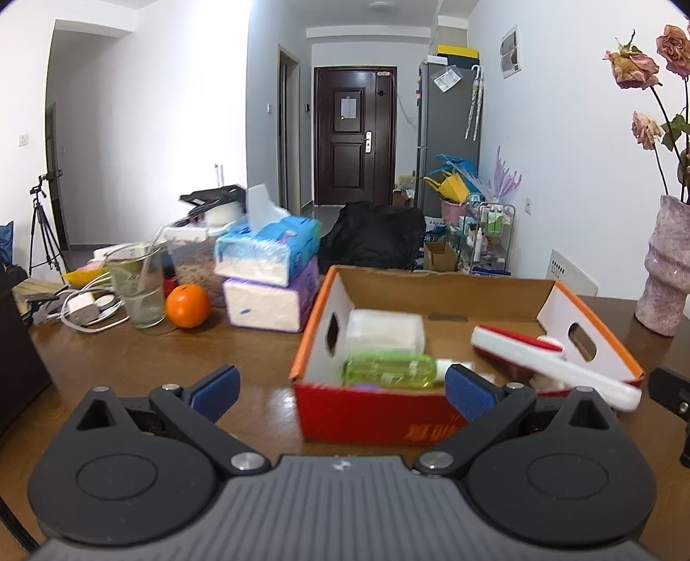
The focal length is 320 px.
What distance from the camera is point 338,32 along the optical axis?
3342 millimetres

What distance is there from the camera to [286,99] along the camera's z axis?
331.6cm

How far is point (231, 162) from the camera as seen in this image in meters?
2.42

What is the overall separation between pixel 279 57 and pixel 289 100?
66.8 centimetres

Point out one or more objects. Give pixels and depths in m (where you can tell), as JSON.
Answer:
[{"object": "box", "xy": [440, 419], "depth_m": 0.221}, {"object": "orange", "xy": [188, 305], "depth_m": 0.384}, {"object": "green bottle", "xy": [390, 370], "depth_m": 0.299}, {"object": "clear case", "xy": [385, 330]}, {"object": "table", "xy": [130, 358], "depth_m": 0.334}]

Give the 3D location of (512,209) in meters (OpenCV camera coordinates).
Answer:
(1.034, -0.473, 1.737)

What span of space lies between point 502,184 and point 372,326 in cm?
208.7

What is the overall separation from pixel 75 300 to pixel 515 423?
1.907 feet

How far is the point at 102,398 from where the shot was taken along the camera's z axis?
0.07m

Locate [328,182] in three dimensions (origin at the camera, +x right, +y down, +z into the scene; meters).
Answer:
(-0.212, -1.521, 4.523)

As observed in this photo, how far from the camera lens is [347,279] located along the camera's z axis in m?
0.42

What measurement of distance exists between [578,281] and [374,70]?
404.2 centimetres

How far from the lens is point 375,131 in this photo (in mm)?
4128

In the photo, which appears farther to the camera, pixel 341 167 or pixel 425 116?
pixel 341 167

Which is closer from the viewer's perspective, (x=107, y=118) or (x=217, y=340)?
(x=217, y=340)

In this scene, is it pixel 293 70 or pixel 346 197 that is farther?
pixel 346 197

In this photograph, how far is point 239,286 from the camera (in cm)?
38.2

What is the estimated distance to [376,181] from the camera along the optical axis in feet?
14.52
